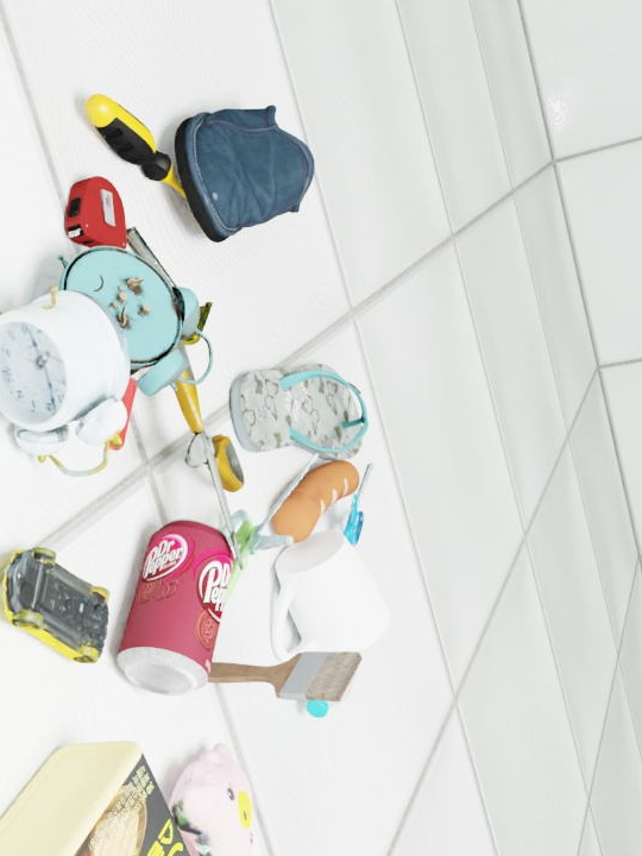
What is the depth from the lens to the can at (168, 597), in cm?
76.5
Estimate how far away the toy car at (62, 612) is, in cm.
67.4
